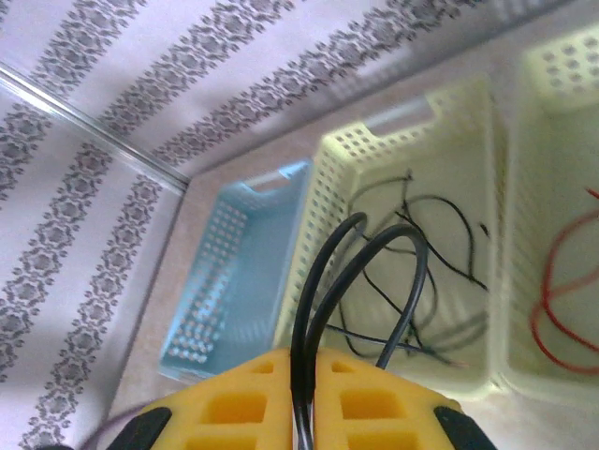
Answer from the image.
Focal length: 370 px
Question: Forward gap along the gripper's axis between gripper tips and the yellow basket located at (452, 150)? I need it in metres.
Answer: 0.358 m

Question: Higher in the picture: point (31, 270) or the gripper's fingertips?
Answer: point (31, 270)

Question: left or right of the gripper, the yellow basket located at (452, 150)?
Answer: right

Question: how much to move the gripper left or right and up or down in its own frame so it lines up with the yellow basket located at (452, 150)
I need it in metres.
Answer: right: 0.180 m and down: 0.032 m

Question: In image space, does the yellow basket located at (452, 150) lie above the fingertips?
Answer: yes

